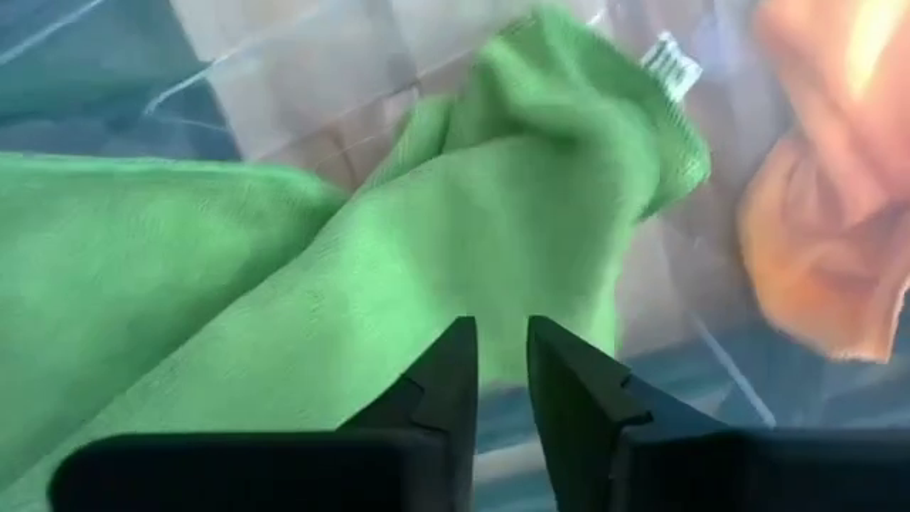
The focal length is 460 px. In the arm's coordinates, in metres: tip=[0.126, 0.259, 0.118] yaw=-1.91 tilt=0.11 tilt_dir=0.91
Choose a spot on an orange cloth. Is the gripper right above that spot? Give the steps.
Orange cloth: pixel (826, 201)
Where the gripper would land: (513, 214)
Offset right in the picture ≈ 0.136 m
Offset up in the picture ≈ 0.013 m
Picture right, in the arm's axes = (cos(yaw), sin(yaw)) = (cos(-1.91), sin(-1.91)) = (-0.333, -0.943)
Picture up, in the arm's axes = (-sin(yaw), cos(yaw)) = (0.943, -0.333)
Move = offset right * picture right + offset up * picture up = 0.136 * (-0.333, -0.943) + 0.013 * (0.943, -0.333) = (-0.033, -0.133) m
Target = tip + move = (0.126, 0.259) + (-0.033, -0.133) = (0.093, 0.126) m
Distance to move = sqrt((-0.033)^2 + (-0.133)^2) = 0.137 m
Lined up (within 0.02 m)? 0.137 >= 0.02, so no
